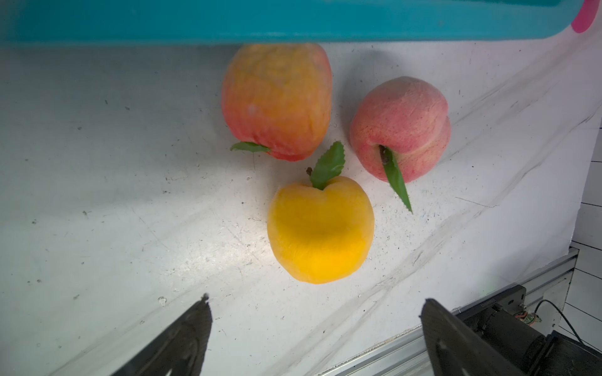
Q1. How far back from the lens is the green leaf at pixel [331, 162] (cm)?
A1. 14.3 cm

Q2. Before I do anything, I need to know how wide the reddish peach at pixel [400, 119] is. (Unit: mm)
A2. 65 mm

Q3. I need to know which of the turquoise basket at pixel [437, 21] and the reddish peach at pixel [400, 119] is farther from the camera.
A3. The reddish peach

